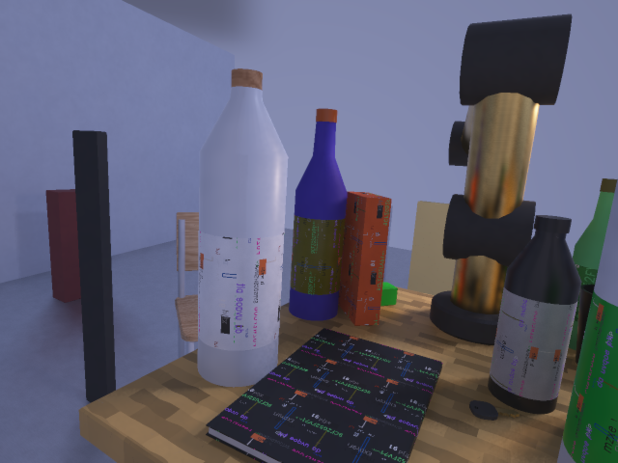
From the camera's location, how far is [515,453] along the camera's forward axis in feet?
1.05

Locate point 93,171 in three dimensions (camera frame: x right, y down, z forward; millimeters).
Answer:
(-814, -228, 1442)

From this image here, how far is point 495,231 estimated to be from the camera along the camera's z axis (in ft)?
1.64

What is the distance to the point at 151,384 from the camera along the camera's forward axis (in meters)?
0.38

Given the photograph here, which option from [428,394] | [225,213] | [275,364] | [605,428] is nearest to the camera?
[605,428]

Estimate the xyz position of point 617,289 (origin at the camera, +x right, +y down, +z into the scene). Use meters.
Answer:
(0.190, 0.036, 0.236)

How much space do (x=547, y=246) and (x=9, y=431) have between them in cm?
195.1

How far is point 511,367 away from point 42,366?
2.27 metres

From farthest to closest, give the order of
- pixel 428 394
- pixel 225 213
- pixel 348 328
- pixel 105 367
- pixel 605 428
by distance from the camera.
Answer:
pixel 105 367 > pixel 348 328 > pixel 428 394 > pixel 225 213 > pixel 605 428

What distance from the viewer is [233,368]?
0.38m

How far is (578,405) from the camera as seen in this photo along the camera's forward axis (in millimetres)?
263

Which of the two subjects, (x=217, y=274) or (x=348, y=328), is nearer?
(x=217, y=274)

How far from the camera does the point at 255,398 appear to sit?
1.168 feet

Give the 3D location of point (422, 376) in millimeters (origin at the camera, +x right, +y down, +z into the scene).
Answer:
(122, 156, 411)

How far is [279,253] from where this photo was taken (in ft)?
1.28

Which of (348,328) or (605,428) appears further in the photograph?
(348,328)

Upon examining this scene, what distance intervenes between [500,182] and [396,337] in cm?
24.4

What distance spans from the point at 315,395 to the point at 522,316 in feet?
0.70

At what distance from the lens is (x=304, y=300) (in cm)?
55.6

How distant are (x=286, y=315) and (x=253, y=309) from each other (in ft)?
0.66

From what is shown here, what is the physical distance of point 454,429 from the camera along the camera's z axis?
34.6 centimetres

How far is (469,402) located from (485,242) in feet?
0.70

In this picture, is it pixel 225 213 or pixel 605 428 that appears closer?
pixel 605 428
